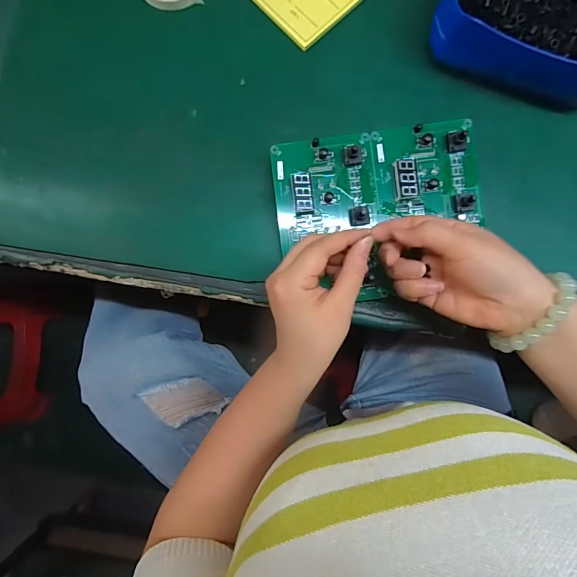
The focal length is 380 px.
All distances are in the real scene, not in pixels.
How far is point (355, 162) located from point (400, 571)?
0.325 m

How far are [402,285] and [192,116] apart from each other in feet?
0.963

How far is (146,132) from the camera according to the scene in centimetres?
41.9

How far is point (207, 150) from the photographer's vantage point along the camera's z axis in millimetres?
421

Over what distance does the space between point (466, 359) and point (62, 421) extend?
120.7 centimetres

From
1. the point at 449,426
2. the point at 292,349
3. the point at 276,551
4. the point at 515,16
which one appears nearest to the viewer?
the point at 276,551

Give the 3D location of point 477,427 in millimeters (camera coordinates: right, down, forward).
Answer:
(123, 90, 259)

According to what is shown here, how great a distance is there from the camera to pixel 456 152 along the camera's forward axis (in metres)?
0.385

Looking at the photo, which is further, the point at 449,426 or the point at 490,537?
the point at 449,426

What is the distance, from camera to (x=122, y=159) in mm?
415

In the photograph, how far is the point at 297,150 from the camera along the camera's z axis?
0.389m

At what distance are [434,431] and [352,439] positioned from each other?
0.054 metres

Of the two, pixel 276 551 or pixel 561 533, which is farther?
pixel 276 551

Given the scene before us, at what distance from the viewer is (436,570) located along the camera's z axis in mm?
191

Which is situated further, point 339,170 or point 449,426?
point 339,170

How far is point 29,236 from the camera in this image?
1.310ft

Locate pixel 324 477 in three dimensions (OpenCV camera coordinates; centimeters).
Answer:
(2.2, 12.4, 25.4)

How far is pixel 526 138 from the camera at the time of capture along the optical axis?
416 mm

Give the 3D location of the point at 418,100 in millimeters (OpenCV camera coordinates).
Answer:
(141, -207, 424)

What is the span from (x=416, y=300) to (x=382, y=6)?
0.334 metres

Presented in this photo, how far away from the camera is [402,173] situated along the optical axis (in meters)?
0.377

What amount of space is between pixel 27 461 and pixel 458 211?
1.427 meters

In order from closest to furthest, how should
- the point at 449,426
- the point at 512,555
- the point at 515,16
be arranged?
the point at 512,555
the point at 449,426
the point at 515,16
